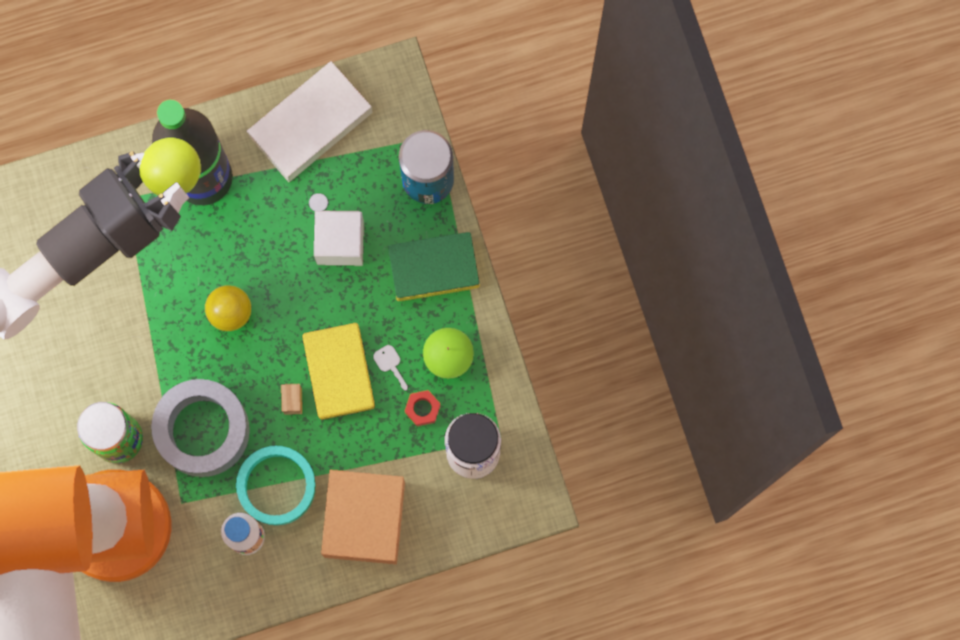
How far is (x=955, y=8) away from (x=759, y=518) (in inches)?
36.40

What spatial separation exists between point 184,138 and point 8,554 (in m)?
0.64

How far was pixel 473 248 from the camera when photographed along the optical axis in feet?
9.00

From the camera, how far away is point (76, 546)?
2.10 meters

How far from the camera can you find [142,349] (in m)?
2.75

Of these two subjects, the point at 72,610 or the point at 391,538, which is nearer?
the point at 72,610

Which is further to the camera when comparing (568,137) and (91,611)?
(568,137)

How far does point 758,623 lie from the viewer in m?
3.49

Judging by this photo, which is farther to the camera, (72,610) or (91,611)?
(91,611)

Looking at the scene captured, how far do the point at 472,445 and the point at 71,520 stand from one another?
620mm

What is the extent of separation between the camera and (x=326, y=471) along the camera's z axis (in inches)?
107.02

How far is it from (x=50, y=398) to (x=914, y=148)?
1593mm

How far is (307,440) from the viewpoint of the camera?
2.73m

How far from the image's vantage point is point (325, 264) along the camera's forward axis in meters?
2.76

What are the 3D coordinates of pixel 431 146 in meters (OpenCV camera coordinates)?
(-0.059, -0.211, 2.667)

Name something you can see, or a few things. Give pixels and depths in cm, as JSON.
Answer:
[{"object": "nut", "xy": [417, 398], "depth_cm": 271.4}, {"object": "jar", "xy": [110, 432], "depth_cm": 260.2}]

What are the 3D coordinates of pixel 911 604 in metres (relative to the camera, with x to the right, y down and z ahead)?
(0.690, 0.455, 3.500)

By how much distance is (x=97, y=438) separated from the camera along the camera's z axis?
8.532ft
